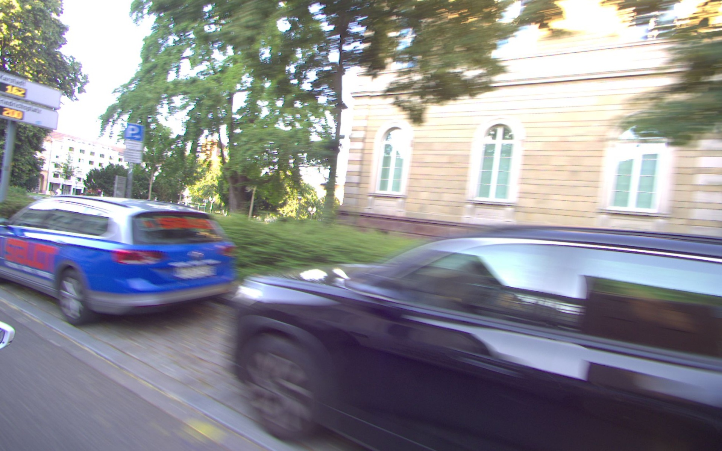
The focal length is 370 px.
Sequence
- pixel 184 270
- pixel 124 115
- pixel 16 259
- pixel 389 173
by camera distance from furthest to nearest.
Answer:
pixel 389 173 > pixel 124 115 > pixel 16 259 > pixel 184 270

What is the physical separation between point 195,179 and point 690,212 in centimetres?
4076

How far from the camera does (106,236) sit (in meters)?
4.19

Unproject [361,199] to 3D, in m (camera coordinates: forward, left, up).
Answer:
(19.71, 0.07, 1.87)

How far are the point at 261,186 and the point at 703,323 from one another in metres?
16.8

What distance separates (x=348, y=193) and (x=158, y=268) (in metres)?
16.1

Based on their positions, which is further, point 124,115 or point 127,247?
point 124,115

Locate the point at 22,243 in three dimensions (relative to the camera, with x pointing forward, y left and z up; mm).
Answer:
(4962, 4551, -104)

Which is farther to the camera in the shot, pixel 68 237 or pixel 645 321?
pixel 68 237

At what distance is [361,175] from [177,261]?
15.9 meters

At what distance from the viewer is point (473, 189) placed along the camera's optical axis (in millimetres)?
16776

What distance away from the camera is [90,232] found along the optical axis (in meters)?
4.45

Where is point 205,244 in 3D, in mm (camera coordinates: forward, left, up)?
(4634, 1969, -110)

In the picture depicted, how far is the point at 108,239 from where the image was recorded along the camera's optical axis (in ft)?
13.6

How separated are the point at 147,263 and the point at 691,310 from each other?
4868 millimetres

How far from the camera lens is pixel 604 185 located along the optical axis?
14333mm

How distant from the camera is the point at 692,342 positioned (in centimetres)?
256

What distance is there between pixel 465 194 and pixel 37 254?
15245 millimetres

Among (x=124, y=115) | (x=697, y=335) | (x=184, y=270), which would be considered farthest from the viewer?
(x=124, y=115)

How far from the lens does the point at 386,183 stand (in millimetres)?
23207

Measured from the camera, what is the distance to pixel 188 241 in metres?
4.52

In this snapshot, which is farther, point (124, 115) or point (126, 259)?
point (124, 115)

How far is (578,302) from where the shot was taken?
5.63 ft
